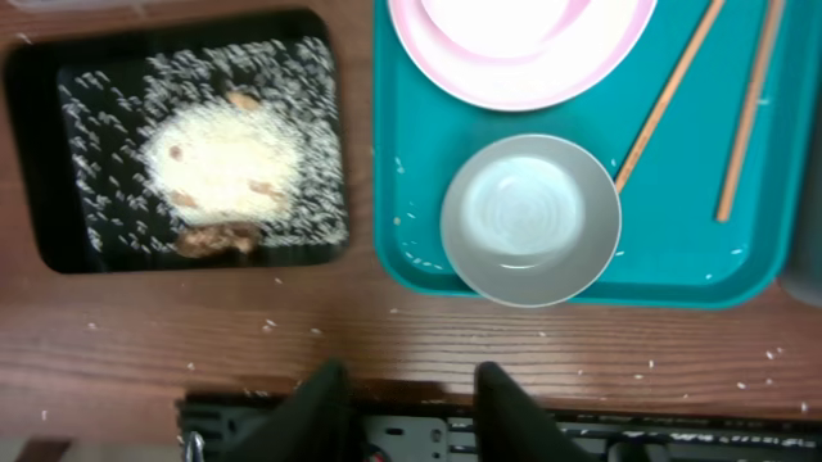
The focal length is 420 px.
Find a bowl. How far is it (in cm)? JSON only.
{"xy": [532, 212], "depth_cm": 31.8}
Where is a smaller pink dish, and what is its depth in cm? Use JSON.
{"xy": [520, 72], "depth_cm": 30.5}
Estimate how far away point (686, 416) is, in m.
0.342
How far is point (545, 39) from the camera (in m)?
0.300
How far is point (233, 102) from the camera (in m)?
0.340
